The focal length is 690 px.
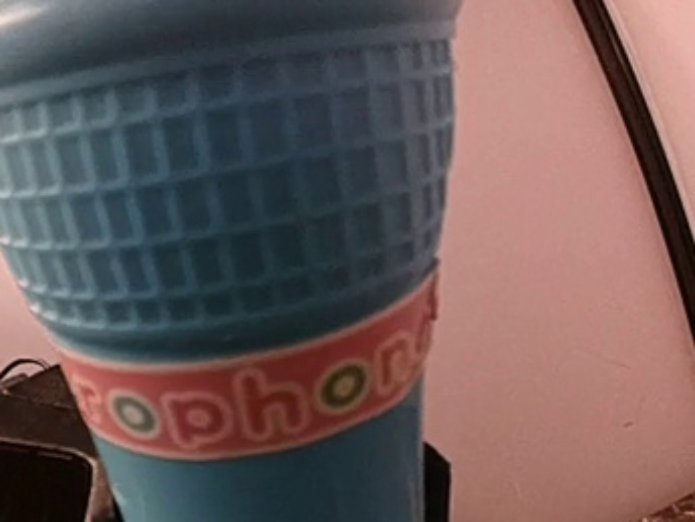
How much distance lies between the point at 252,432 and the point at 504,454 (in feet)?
2.753

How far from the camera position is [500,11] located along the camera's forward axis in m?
0.864

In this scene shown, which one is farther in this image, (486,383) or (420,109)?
(486,383)

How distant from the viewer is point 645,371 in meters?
0.868

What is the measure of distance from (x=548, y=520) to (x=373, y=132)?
0.902 m

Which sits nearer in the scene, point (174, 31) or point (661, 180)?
point (174, 31)

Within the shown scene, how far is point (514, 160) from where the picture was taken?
855mm

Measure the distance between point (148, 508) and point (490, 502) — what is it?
842 mm

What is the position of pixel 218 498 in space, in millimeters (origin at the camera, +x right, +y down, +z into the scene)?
(-11, 20, 56)

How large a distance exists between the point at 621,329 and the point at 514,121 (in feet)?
0.995

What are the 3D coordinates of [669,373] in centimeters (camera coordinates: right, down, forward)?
(44.6, 14.4, 87.4)

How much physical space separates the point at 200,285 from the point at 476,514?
857mm

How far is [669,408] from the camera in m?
0.872

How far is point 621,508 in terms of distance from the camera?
854mm

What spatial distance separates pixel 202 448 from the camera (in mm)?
54

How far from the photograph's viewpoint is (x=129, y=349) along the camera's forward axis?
5.0 centimetres

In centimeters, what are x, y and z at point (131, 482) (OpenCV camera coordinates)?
(-2.0, 2.0, 6.0)

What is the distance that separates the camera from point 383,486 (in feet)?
0.200

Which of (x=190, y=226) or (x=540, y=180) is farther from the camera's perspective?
(x=540, y=180)

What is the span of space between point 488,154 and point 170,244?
0.837 meters

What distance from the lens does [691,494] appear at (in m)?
0.805
